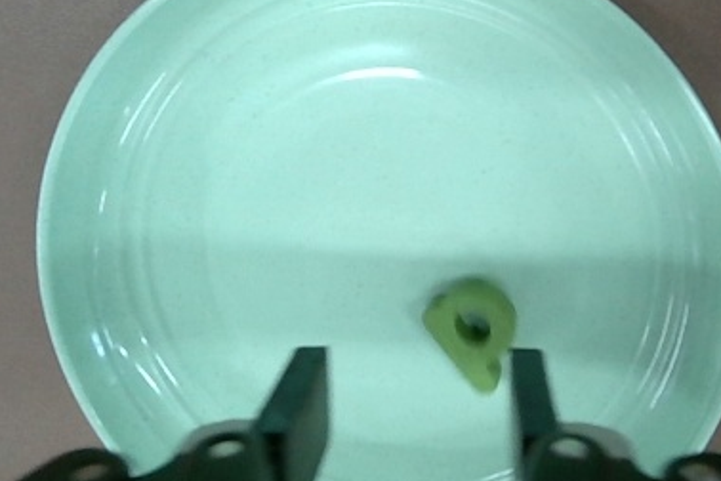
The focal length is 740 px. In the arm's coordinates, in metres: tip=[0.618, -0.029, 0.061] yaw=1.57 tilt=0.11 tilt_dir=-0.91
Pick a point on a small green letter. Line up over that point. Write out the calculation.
Small green letter: at (473, 334)
Spot straight below the gripper: (442, 321)
Error right in the image: about 0.009 m
Error up in the image: about -0.005 m
Image right, in the arm's axes = (cos(yaw), sin(yaw)) = (cos(1.57), sin(1.57)) = (0.001, 1.000)
Image up, in the arm's axes = (-sin(yaw), cos(yaw)) = (-1.000, 0.001)
Move = error right * image right + error up * image up = 0.009 * (0.001, 1.000) + (-0.005) * (-1.000, 0.001) = (0.005, 0.009) m
Goal = tip + move = (0.618, -0.029) + (0.005, 0.009) = (0.623, -0.020) m
Length of the move = sqrt(0.005^2 + 0.009^2) = 0.010 m
Already lined up (within 0.02 m)? 0.010 < 0.02, so yes
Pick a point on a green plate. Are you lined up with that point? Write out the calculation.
Green plate: at (227, 149)
Spot straight below the gripper: (442, 321)
Error right in the image: about -0.065 m
Error up in the image: about 0.049 m
Image right, in the arm's axes = (cos(yaw), sin(yaw)) = (cos(1.57), sin(1.57)) = (0.001, 1.000)
Image up, in the arm's axes = (-sin(yaw), cos(yaw)) = (-1.000, 0.001)
Move = error right * image right + error up * image up = -0.065 * (0.001, 1.000) + 0.049 * (-1.000, 0.001) = (-0.049, -0.065) m
Goal = tip + move = (0.618, -0.029) + (-0.049, -0.065) = (0.569, -0.094) m
Length of the move = sqrt((-0.049)^2 + (-0.065)^2) = 0.081 m
Lined up (within 0.02 m)? 0.081 >= 0.02, so no
